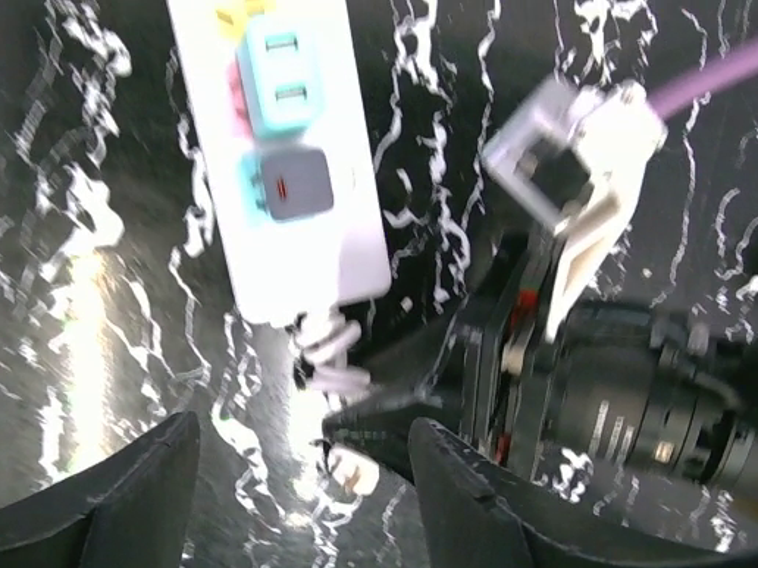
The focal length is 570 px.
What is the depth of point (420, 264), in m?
0.324
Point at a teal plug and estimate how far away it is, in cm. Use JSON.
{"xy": [279, 77], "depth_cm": 21.6}
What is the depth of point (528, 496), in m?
0.091
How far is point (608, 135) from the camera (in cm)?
16.0
